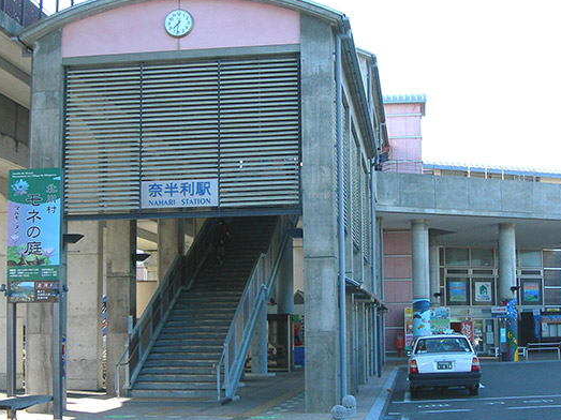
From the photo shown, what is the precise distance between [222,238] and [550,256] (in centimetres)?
3440

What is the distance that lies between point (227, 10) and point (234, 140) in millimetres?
2764

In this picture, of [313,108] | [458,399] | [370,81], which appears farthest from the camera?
[370,81]

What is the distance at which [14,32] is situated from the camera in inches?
650

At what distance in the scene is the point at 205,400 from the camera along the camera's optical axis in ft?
56.8

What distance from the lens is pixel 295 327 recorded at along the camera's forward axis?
3799cm

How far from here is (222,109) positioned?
16.1m

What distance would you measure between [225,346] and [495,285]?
36.4m

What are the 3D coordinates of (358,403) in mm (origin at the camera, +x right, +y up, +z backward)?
(1755, -4344, -17208)

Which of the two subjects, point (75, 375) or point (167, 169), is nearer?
point (167, 169)

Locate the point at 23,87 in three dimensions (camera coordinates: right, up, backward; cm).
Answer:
(-625, 298, -1938)

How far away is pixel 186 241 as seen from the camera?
32965 millimetres

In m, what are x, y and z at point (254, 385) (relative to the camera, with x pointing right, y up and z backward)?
(-0.79, -5.39, -23.76)

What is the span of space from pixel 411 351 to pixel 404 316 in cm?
2029

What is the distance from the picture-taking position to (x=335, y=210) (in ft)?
51.7

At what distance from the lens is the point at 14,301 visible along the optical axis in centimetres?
1475

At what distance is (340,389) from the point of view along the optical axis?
610 inches

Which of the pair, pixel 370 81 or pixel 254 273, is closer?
pixel 254 273

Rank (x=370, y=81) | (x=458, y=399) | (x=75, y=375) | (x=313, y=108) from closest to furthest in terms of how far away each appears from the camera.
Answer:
(x=313, y=108) < (x=458, y=399) < (x=75, y=375) < (x=370, y=81)

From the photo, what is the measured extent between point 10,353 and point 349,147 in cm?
992

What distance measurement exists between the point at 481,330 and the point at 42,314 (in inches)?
1432

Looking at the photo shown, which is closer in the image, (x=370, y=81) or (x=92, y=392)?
(x=92, y=392)

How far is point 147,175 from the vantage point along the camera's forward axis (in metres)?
16.1
